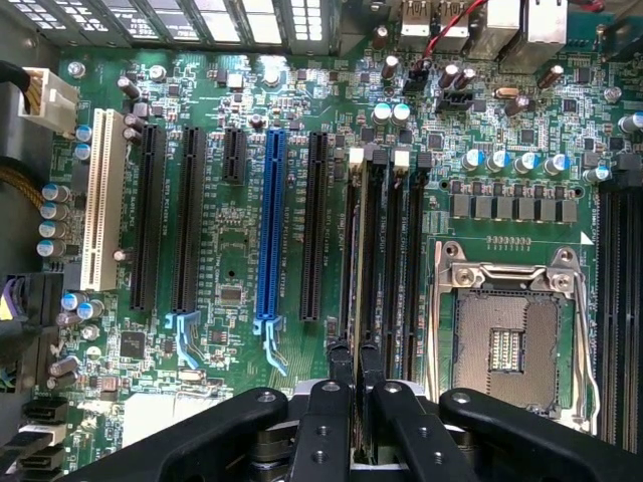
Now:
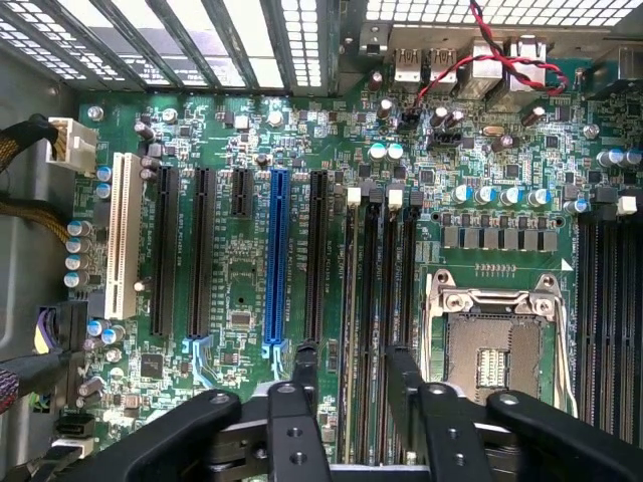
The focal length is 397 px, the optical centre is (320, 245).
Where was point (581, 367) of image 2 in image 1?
[602, 349]
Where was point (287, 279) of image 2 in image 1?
[283, 251]
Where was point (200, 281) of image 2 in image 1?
[187, 252]
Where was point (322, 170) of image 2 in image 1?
[321, 131]
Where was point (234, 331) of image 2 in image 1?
[223, 308]
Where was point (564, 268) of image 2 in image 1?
[583, 242]
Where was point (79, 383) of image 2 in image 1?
[51, 361]
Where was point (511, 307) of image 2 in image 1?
[527, 283]
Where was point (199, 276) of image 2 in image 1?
[186, 247]
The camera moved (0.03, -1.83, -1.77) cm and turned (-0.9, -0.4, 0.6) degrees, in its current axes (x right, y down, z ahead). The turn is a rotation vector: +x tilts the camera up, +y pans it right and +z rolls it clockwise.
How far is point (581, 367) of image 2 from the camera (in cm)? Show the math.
Match in image 1: (602, 349)
Lens distortion: small
Corrected for the turn = (602, 349) rotated by (0.9, 0.4, -0.6) degrees = (606, 340)
Parallax in y = 340 - 367 = -27 px
Pixels from centre = 340 - 245 = 95 px
Depth = (focal length * move down - pixels from centre * move ahead) / parallax = (397 * (-1.83) - 95 * (-1.77)) / (-27) = (-726.51 - (-168.15)) / (-27) = -558.36 / (-27) = 20.7 cm
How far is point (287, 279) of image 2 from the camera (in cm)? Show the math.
Match in image 1: (283, 251)
Lens distortion: small
Corrected for the turn = (283, 251) rotated by (0.9, 0.4, -0.6) degrees = (286, 245)
Parallax in y = 245 - 279 = -34 px
Pixels from centre = 245 - 245 = 0 px
Depth = (focal length * move down - pixels from centre * move ahead) / parallax = (397 * (-1.83) - 0 * (-1.77)) / (-34) = (-726.51 - 0) / (-34) = -726.51 / (-34) = 21.4 cm
